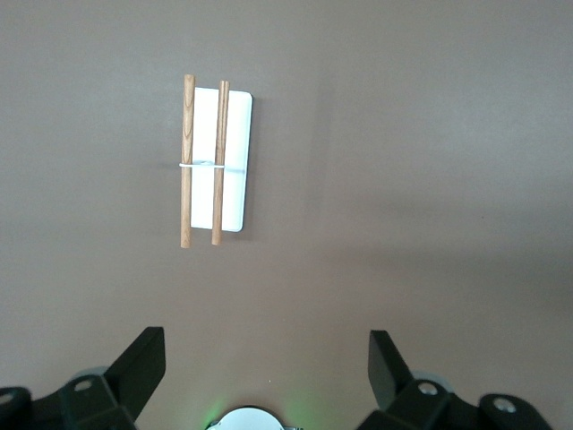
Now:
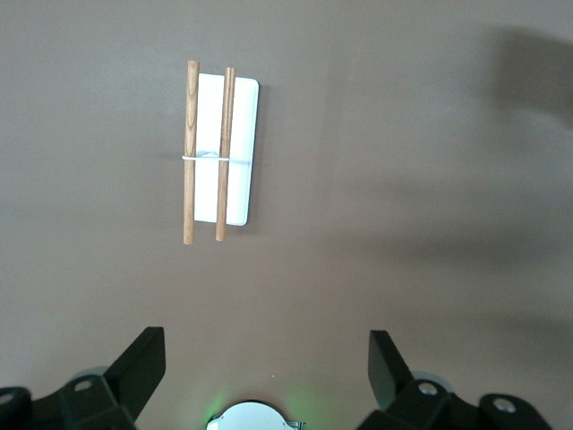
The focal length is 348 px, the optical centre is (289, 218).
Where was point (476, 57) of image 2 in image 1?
[457, 68]
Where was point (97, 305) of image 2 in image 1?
[96, 311]
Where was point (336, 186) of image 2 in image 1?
[327, 192]
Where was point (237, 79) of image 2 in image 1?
[231, 92]
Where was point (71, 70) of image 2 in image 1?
[74, 85]
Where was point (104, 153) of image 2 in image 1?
[104, 163]
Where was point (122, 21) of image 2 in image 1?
[122, 39]
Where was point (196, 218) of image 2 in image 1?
[192, 224]
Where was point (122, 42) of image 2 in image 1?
[122, 59]
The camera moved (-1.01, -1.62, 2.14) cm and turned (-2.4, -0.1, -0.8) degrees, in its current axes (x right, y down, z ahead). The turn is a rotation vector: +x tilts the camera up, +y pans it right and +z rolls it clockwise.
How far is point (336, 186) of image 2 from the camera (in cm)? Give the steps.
Same point in image 1: (327, 192)
Lens distortion: small
Corrected for the turn = (327, 192) rotated by (2.4, 0.1, 0.8) degrees = (328, 178)
Shift in x = 328 - 336 = -8 px, too small to triangulate
Estimated depth ≈ 59.1 cm
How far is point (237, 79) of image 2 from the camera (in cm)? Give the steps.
Same point in image 1: (231, 92)
Lens distortion: small
Corrected for the turn = (231, 92) rotated by (2.4, 0.1, 0.8) degrees = (233, 74)
Shift in y = 74 - 79 = -5 px, too small to triangulate
Estimated depth ≈ 54.5 cm
